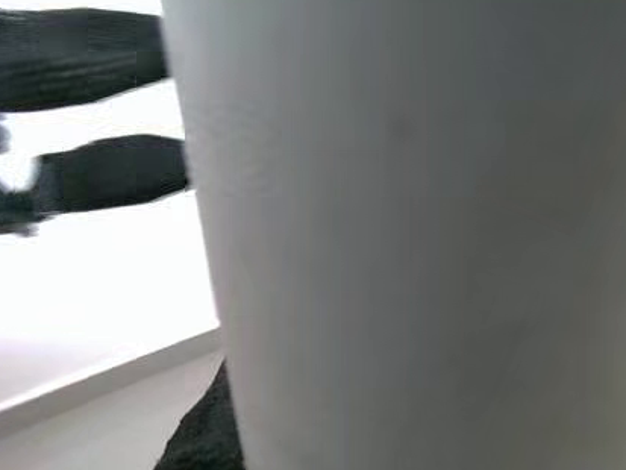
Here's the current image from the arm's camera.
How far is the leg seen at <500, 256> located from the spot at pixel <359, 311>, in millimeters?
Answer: 12 millimeters
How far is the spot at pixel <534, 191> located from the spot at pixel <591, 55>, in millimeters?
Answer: 9 millimeters
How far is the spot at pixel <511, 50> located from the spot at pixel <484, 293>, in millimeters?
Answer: 16 millimeters
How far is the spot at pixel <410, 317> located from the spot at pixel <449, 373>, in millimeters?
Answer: 6 millimeters
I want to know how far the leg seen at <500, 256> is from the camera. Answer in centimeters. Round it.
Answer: 4 centimeters
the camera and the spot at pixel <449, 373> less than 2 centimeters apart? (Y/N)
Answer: N
